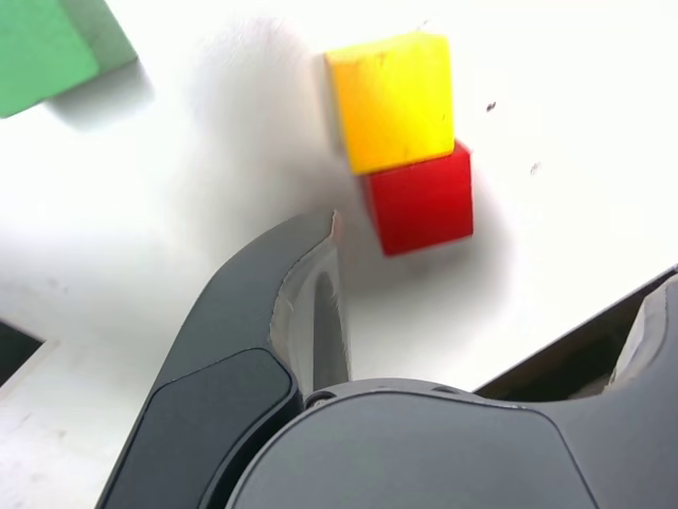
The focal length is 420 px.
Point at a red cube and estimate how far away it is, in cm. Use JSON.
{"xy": [422, 203], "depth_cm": 16.1}
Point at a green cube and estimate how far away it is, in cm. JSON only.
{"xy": [43, 48], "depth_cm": 12.4}
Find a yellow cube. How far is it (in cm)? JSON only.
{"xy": [392, 102], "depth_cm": 14.0}
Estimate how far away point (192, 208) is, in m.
0.200
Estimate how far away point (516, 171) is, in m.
0.207
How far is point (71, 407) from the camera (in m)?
0.259
